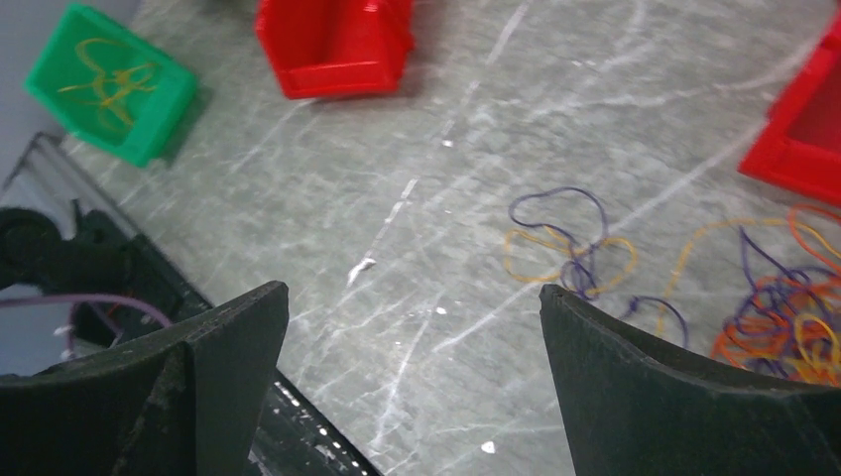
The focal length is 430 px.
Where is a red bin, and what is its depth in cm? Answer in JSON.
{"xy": [337, 44], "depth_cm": 43.8}
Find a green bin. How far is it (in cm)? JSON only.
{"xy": [115, 89], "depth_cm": 52.9}
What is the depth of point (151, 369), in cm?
7.6
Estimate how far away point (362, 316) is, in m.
0.373
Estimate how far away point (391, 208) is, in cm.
38.2
